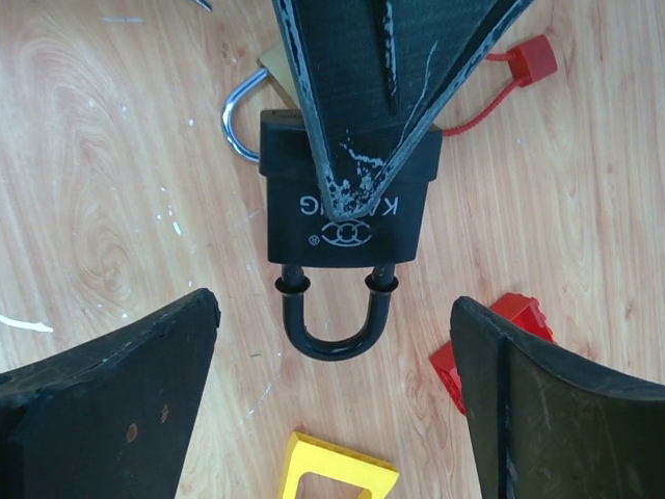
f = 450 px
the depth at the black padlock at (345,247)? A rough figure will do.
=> I'd estimate 0.15 m.
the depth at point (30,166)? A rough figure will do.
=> I'd estimate 0.27 m.
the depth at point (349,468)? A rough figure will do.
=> I'd estimate 0.34 m.
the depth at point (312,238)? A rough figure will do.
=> I'd estimate 0.15 m.
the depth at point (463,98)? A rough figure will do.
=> I'd estimate 0.36 m.
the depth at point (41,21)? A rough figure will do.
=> I'd estimate 0.26 m.
